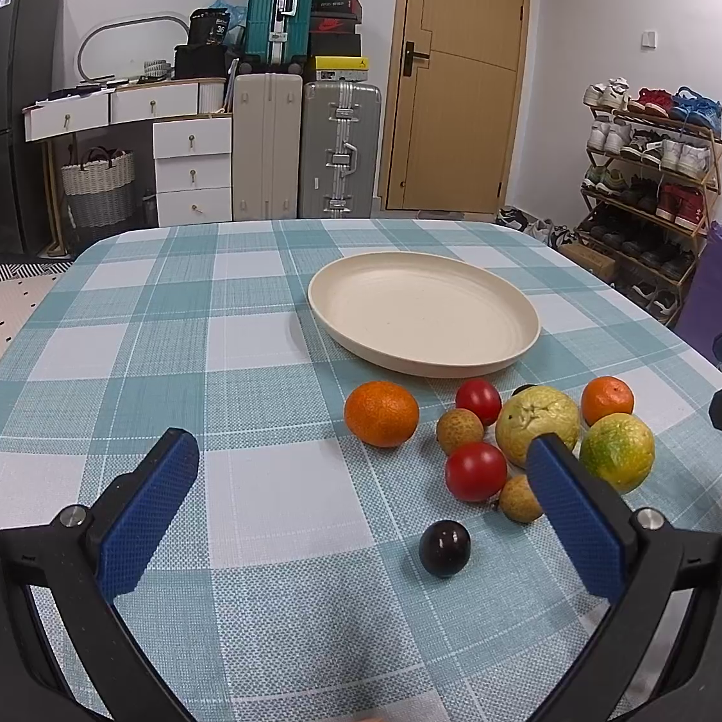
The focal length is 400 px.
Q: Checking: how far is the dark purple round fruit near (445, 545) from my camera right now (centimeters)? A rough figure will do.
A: The range from the camera to the dark purple round fruit near (445, 545) is 14cm.
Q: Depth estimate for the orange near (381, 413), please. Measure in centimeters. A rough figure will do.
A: The camera is separated from the orange near (381, 413) by 20cm.
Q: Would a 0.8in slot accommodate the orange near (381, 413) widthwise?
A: no
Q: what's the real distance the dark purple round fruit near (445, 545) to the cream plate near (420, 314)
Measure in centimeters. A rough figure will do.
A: distance from the dark purple round fruit near (445, 545) to the cream plate near (420, 314) is roughly 23cm
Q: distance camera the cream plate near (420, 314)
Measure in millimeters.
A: The cream plate near (420, 314) sits 347mm from the camera.
